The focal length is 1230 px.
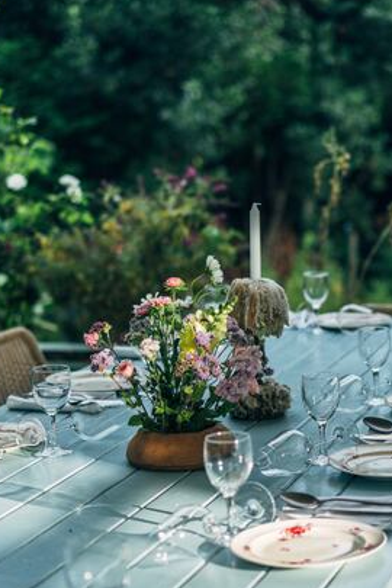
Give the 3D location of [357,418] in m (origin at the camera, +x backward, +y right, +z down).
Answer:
(-3.08, 0.41, 0.31)

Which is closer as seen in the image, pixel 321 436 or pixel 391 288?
pixel 321 436

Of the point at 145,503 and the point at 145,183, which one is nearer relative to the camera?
the point at 145,503

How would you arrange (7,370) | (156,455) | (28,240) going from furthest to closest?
(28,240) → (7,370) → (156,455)

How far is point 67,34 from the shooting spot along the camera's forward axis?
9.60 meters

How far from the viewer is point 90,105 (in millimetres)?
9996

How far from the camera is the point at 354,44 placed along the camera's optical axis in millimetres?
10838

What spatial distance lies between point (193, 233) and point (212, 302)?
329 cm

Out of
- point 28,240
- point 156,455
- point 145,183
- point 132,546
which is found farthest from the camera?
point 145,183

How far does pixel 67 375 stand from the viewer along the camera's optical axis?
2.81m

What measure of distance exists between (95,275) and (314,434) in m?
3.01

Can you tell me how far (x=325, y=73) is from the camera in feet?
35.9

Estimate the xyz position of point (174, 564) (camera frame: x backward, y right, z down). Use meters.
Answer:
(-2.10, -0.04, 0.46)

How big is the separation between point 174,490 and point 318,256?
4252 millimetres

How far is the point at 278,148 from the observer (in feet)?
36.0

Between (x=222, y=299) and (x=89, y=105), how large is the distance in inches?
289

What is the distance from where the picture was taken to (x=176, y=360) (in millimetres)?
2676

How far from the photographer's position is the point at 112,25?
30.7 ft

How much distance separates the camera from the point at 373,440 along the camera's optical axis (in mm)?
2797

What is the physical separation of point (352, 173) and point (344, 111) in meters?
0.70

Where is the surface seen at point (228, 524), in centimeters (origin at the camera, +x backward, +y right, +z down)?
(-226, 6, 43)

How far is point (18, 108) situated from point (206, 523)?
792cm
